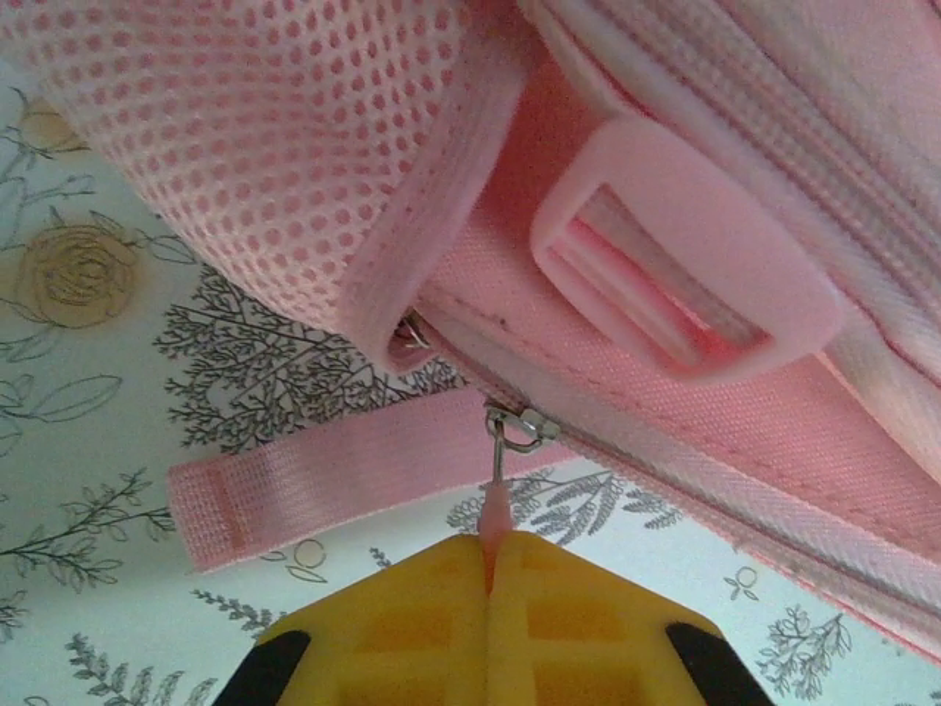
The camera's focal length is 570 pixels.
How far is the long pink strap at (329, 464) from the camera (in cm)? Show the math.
True size ≈ 2.5 cm
Opposite edges: (319, 427), (346, 522)
Apparent size = √((346 − 319)² + (522 − 427)²) = 99 px
Distance = focal length × true size ÷ apparent size = 570 × 2.5 ÷ 99 = 14.4 cm
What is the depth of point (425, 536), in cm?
14.8
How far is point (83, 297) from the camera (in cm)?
14.1
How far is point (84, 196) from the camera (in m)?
0.143
